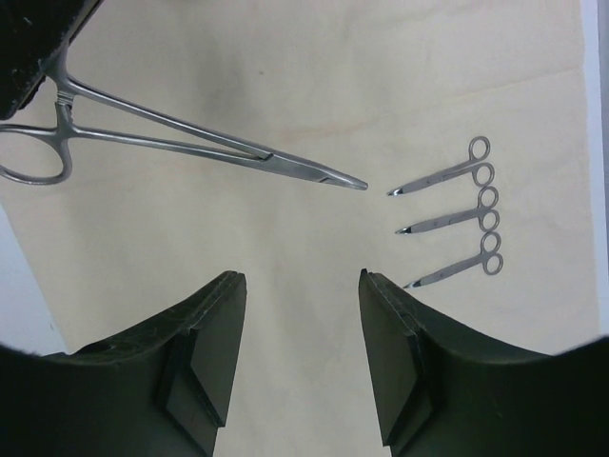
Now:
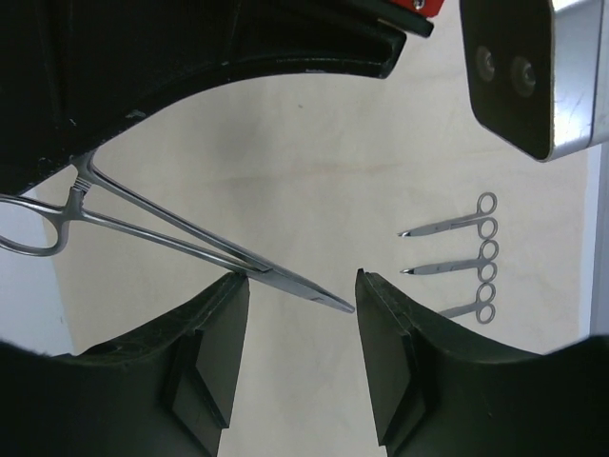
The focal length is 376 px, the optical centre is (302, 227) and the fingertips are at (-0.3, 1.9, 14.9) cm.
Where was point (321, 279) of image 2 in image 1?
[313, 252]
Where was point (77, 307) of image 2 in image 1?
[64, 309]
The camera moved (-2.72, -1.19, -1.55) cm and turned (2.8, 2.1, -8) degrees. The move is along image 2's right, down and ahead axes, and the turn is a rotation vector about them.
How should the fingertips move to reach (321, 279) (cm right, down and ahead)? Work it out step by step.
In image 1: (313, 252)
Lens distortion: small
Corrected for the turn = (313, 252) rotated by (-2.8, -2.1, 8) degrees = (294, 271)
Parallax in x = 294 - 321 = -27 px
Pixels from centre = 294 - 302 = -8 px
Depth = (focal length * move right - pixels from centre * move ahead) / parallax = (376 * (-2.72) - (-8) * (-1.55)) / (-27) = (-1022.72 - 12.4) / (-27) = -1035.12 / (-27) = 38.3 cm
Right of the camera = (x - centre x) * depth / focal length = (321 - 302) * 38.3 / 376 = 1.9 cm
Down from the camera = (y - centre y) * depth / focal length = (279 - 227) * 38.3 / 376 = 5.3 cm
From the fingertips = (right, down, depth) - fingertips = (1.9, 5.3, 38.3) - (-0.3, 1.9, 14.9) = (2.2, 3.4, 23.4) cm
Between the fingers? no
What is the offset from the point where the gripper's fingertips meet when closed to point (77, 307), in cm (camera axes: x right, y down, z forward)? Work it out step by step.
In image 1: (64, 309)
Lens distortion: small
Corrected for the turn = (64, 309) rotated by (-2.8, -2.1, 8) degrees = (31, 294)
Parallax in x = 31 - 77 = -46 px
Pixels from centre = 31 - 302 = -271 px
Depth = (focal length * move right - pixels from centre * move ahead) / parallax = (376 * (-2.72) - (-271) * (-1.55)) / (-46) = (-1022.72 - 420.05) / (-46) = -1442.77 / (-46) = 31.4 cm
Right of the camera: about -19.1 cm
Down from the camera: about 6.7 cm
From the fingertips = (right, down, depth) - fingertips = (-19.1, 6.7, 31.4) - (-0.3, 1.9, 14.9) = (-18.8, 4.8, 16.5) cm
Between the fingers? no
